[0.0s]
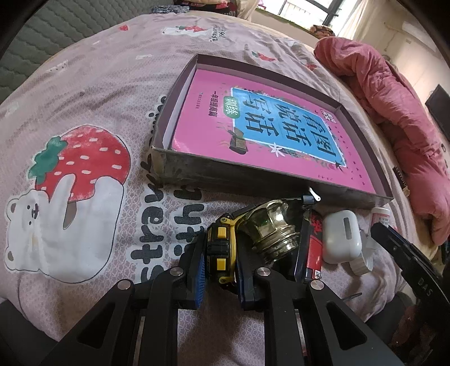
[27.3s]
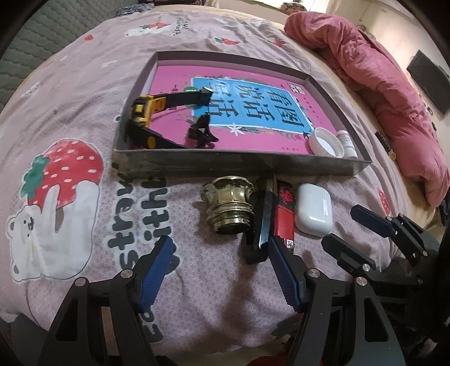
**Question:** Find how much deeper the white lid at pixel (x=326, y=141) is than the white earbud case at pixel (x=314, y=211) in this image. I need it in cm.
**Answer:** 4.9

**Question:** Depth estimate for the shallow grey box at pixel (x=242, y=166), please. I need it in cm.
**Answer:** 14.8

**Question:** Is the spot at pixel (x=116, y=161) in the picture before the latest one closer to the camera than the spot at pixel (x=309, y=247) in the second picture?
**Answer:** Yes.

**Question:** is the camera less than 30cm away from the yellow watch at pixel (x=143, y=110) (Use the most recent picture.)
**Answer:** Yes.

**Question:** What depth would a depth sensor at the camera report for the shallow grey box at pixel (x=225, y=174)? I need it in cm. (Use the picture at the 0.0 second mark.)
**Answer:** 12.0

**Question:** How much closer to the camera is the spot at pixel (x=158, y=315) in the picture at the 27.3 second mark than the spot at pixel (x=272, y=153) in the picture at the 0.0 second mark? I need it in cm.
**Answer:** 6.7

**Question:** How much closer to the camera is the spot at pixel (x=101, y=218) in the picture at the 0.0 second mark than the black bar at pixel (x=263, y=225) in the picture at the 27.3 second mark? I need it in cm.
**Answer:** 3.4

